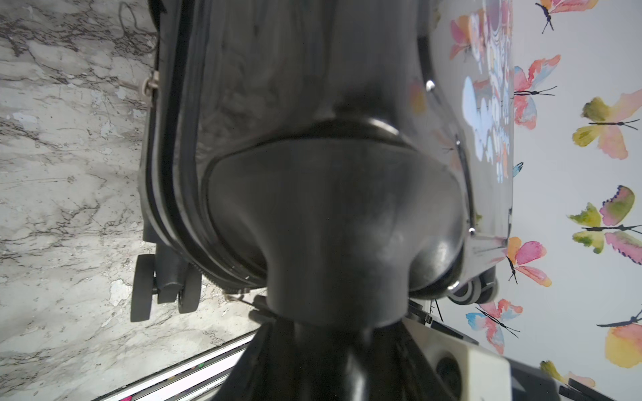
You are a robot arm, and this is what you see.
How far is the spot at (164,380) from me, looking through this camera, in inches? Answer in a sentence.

The estimated depth of the spot at (164,380) from the camera is 13 inches.

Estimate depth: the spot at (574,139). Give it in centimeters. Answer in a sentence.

The distance between the lens and the spot at (574,139) is 55 centimeters.

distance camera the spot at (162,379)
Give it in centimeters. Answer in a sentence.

The distance from the camera to the spot at (162,379) is 32 centimeters.

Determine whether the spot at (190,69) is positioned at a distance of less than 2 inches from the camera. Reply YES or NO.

NO.

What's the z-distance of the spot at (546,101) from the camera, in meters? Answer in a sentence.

Seen from the camera, the spot at (546,101) lies at a depth of 0.58 meters.

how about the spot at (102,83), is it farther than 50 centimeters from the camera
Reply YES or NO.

NO.

